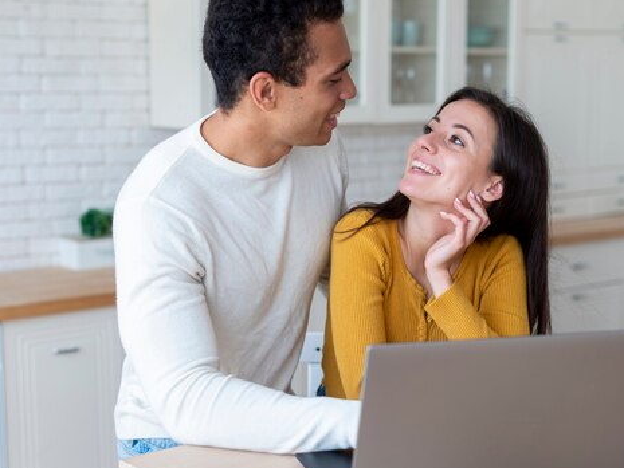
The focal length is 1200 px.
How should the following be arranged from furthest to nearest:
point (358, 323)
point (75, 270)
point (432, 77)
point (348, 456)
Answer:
point (432, 77) > point (75, 270) > point (358, 323) > point (348, 456)

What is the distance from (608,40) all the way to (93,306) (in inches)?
119

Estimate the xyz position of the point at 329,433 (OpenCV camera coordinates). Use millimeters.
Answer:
(28, 316, 1896)

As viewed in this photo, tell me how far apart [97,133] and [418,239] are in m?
2.16

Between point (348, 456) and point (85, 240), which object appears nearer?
point (348, 456)

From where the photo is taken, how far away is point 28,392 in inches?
143

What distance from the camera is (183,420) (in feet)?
6.41

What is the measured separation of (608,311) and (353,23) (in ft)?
5.78

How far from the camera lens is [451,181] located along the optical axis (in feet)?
7.84

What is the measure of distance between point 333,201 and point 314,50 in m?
0.39

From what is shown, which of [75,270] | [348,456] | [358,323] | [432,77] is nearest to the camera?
[348,456]

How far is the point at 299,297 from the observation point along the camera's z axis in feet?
7.87

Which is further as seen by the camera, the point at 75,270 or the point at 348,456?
the point at 75,270

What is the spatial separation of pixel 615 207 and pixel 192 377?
4.16 meters

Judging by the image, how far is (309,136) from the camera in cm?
230

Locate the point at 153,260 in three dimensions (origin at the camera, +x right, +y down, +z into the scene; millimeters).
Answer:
(-277, 47, 2094)

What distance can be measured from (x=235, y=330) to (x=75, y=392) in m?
1.58

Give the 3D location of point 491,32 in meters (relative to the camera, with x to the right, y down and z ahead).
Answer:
(0.77, -0.86, 5.15)

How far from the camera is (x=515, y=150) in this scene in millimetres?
2447

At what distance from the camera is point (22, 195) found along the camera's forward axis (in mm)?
4151

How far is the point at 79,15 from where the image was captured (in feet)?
13.9

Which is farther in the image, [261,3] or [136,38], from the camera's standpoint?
[136,38]

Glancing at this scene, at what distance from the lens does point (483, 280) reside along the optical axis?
248cm
